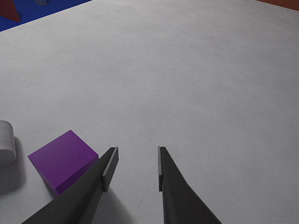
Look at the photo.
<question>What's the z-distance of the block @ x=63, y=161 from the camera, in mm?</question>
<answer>about 133 mm</answer>
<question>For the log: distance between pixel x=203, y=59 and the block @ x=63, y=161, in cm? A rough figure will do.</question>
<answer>about 26 cm</answer>
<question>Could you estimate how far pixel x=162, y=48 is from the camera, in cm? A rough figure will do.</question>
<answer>about 33 cm</answer>
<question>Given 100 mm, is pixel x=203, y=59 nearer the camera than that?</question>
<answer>nope</answer>
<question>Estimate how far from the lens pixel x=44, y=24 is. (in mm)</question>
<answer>about 342 mm</answer>
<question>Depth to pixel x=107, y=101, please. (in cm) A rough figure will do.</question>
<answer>about 22 cm</answer>
